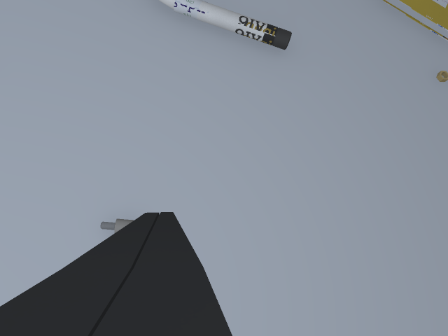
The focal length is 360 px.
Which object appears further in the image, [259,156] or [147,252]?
[259,156]

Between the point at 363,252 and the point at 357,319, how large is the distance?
5.2cm

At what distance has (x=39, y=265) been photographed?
263mm

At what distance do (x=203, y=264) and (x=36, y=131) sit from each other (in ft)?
0.560

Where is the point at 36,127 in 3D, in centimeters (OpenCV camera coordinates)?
(-15.1, -3.2, 29.3)

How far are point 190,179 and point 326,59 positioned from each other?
0.583 feet

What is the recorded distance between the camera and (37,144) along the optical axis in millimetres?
289

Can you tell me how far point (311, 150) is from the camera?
0.319 metres

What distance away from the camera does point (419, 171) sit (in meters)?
0.327

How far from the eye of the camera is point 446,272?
0.302m

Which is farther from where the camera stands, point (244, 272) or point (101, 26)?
point (101, 26)

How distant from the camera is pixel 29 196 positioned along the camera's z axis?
0.906 feet

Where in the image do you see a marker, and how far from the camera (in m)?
[232, 21], 0.331 m

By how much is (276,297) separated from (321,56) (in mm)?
226

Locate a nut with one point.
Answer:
[441, 77]

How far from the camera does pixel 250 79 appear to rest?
1.090ft

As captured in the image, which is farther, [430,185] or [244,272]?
[430,185]

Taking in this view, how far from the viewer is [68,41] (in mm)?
319

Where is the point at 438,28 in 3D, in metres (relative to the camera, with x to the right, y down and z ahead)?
(0.221, -0.144, 0.374)
